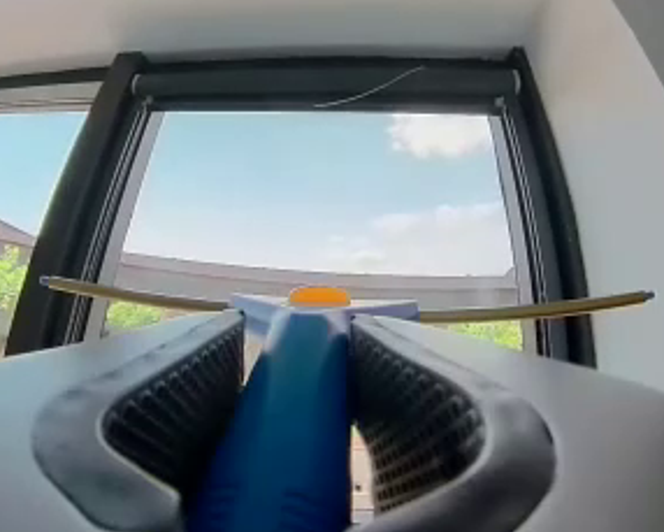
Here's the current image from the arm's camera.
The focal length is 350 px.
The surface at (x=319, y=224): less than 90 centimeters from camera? yep
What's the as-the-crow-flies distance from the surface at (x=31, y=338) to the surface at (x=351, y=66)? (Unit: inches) roughly 31.3 inches
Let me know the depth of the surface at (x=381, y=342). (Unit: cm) 9.6 centimeters from the camera.
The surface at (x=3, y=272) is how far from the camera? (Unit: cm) Roughly 68.3 centimeters.
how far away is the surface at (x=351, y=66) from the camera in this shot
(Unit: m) The camera is 0.617 meters from the surface at (x=351, y=66).
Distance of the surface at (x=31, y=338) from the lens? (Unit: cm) The surface at (x=31, y=338) sits about 50.7 centimeters away.
